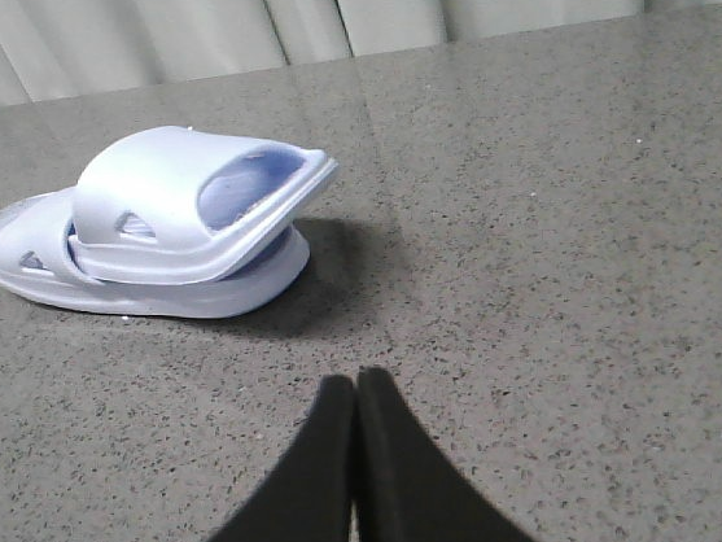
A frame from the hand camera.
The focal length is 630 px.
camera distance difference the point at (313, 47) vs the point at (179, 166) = 0.34 metres
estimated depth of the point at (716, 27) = 0.47 metres
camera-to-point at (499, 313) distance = 0.30 metres
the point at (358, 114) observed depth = 0.52 metres
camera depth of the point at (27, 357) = 0.38 metres
